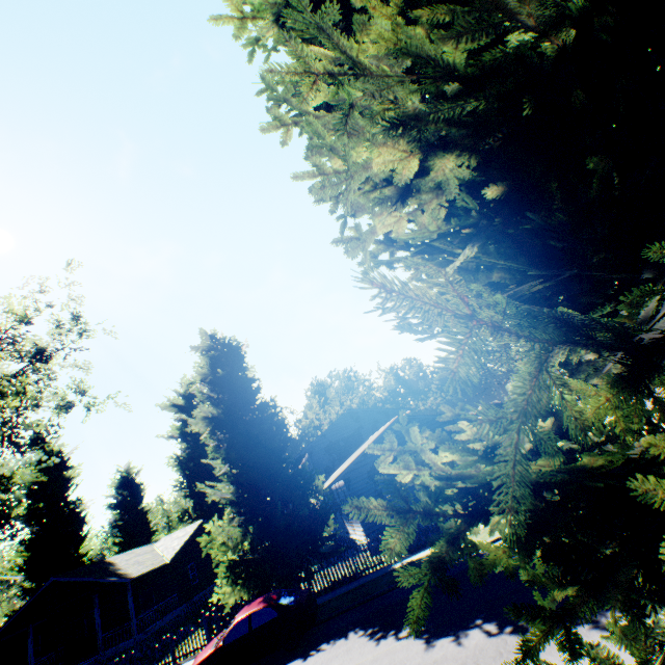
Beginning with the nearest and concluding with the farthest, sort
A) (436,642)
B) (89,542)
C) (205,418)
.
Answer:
(436,642)
(205,418)
(89,542)

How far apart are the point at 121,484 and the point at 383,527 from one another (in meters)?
38.3

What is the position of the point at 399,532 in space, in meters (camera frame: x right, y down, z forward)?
(0.50, 1.50, 2.49)

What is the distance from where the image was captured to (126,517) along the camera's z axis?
41812mm

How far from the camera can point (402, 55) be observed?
2334 mm

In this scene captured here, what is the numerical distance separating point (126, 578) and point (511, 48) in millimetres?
31757

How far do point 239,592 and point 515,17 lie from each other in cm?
2128

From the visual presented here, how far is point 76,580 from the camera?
76.2ft

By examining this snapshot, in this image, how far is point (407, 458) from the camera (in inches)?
116

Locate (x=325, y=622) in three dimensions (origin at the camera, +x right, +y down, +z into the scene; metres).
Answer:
(-0.26, 11.25, 12.88)

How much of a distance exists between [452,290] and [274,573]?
18038 mm

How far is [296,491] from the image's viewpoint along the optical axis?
56.8 ft

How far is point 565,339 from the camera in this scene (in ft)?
4.87

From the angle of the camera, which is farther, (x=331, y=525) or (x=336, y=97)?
(x=331, y=525)

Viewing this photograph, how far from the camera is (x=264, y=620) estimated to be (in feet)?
40.0

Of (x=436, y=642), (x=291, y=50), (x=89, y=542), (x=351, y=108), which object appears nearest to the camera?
(x=291, y=50)

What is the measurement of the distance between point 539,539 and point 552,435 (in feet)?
5.94

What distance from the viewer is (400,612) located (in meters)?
10.8

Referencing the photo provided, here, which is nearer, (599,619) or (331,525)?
(599,619)

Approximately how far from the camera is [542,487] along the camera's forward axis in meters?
2.57

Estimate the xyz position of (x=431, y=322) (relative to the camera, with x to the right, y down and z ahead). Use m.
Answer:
(1.31, -0.13, 4.39)

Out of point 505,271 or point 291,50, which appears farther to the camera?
point 505,271

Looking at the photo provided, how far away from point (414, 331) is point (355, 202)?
90.1 inches
